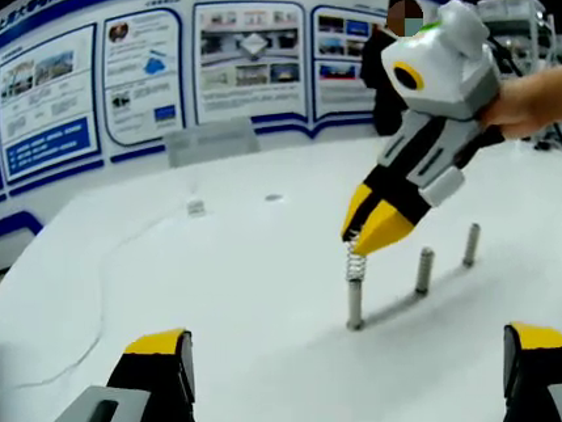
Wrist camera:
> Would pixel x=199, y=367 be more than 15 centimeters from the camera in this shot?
Yes
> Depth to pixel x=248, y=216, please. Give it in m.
0.530 meters or so.
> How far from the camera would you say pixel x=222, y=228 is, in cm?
Approximately 49.4 centimeters.
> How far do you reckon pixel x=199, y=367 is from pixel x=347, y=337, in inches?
~5.6 inches
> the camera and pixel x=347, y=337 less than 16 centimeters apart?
No
